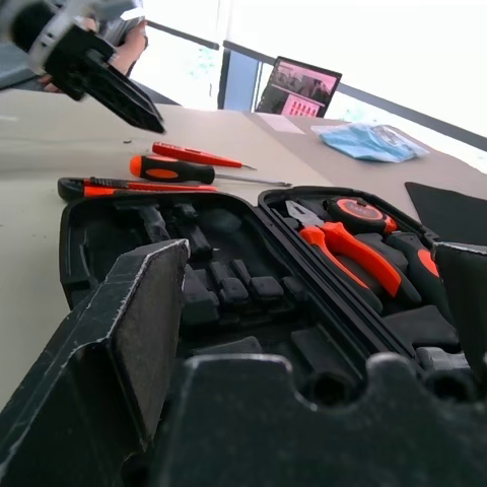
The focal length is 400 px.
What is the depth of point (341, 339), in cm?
23.2
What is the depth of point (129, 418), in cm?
6.5
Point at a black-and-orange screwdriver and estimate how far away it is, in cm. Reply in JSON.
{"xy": [153, 167], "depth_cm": 39.7}
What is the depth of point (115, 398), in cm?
6.2
